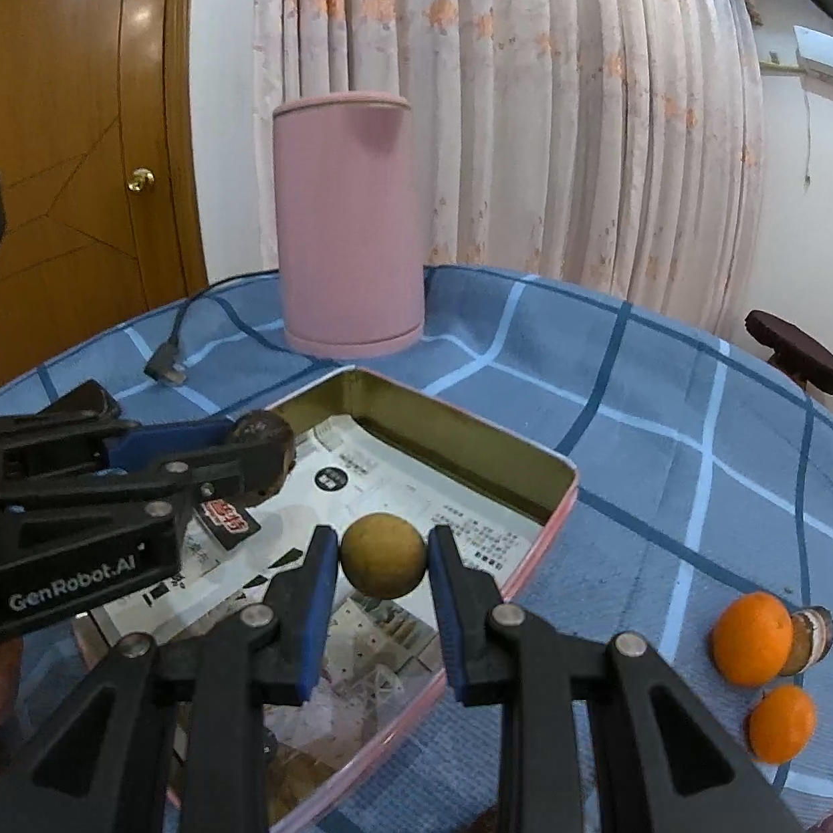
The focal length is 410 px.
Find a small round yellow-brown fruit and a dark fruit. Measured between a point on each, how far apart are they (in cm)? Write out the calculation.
Small round yellow-brown fruit: at (383, 555), depth ≈ 11.1 cm
Dark fruit: at (283, 437), depth ≈ 15.7 cm
Gap across the image ≈ 5.0 cm
Depth gap = 15.7 - 11.1 = 4.6 cm
Distance = sqrt(gap across the image^2 + depth gap^2) = sqrt(5.0^2 + 4.6^2) = 6.8 cm
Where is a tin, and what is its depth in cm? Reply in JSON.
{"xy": [458, 440], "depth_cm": 22.2}
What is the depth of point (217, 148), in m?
0.75
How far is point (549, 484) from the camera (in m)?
0.18
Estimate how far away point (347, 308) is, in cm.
33.0
